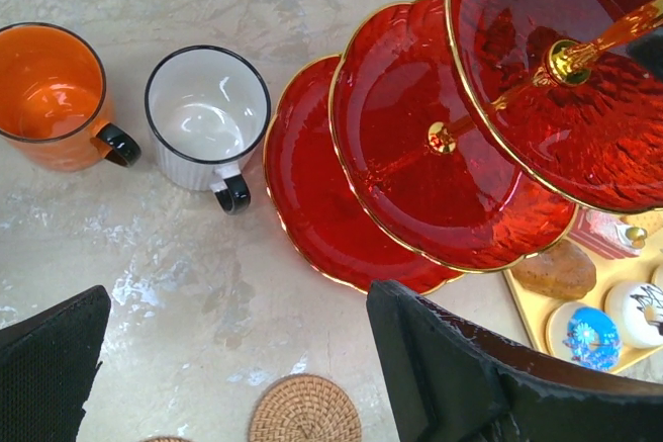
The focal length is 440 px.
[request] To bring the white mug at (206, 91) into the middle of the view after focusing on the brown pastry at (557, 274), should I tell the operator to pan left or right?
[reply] Left
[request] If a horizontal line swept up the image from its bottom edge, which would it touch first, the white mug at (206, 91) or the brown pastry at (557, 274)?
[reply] The brown pastry
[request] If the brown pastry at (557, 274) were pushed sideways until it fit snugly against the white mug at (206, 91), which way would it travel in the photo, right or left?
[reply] Left
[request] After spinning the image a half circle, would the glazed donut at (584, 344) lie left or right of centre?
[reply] Left
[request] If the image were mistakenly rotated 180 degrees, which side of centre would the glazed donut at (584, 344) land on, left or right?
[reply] Left
